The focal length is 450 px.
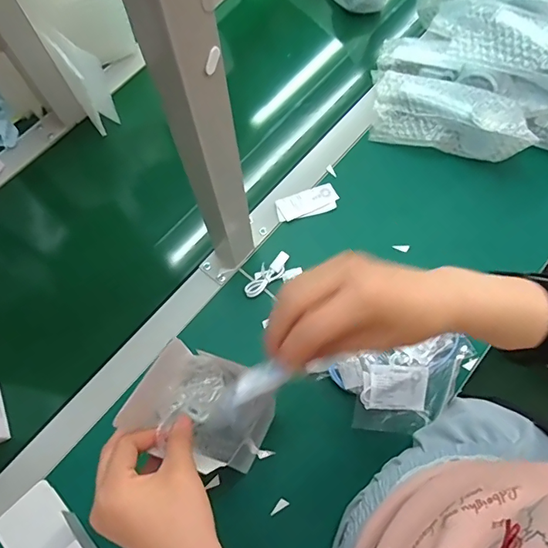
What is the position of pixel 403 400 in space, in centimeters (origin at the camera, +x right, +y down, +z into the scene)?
(14.7, 14.4, 51.6)

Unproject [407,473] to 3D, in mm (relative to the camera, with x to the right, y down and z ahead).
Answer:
(121, 180, 411)

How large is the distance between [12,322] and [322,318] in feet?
2.658

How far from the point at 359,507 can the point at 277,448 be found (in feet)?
0.376

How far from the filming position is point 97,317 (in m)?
0.989

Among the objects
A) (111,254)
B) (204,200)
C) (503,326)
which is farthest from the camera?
(111,254)

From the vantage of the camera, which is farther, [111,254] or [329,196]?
[111,254]

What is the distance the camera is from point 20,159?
2.151 feet

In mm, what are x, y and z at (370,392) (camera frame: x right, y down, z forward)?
(107, 132, 503)

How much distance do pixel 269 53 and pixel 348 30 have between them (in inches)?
9.00

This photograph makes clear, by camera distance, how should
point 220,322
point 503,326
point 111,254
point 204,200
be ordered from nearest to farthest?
point 503,326, point 204,200, point 220,322, point 111,254

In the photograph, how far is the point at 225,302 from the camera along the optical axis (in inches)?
22.28

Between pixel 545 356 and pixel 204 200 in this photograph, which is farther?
pixel 204 200

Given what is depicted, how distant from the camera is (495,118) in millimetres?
574

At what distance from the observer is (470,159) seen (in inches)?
25.02

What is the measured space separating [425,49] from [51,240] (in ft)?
2.323

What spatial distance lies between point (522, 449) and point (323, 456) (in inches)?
7.99

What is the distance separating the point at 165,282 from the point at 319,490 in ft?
2.177

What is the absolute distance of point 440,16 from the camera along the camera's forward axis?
2.153ft

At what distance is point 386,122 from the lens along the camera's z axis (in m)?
0.634

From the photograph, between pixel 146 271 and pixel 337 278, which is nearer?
pixel 337 278

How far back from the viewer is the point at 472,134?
0.595m

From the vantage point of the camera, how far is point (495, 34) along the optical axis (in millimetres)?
586
